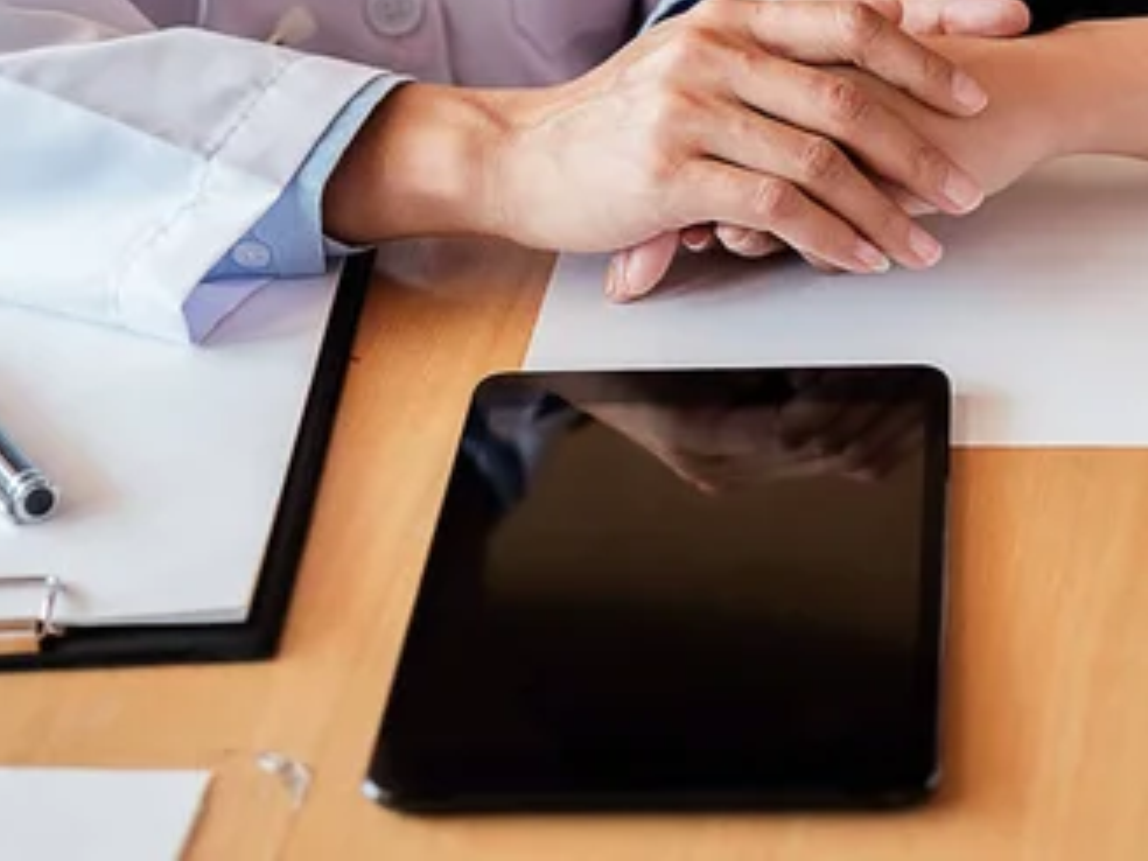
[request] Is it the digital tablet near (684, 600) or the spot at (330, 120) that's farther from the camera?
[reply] the spot at (330, 120)
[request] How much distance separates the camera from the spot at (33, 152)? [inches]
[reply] 42.8 in
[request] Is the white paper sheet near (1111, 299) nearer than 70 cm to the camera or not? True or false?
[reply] false
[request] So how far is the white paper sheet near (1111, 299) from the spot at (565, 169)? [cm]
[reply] 16.8 cm
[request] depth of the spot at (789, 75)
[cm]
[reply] 108.7 cm
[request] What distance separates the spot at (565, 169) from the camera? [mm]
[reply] 1087 mm
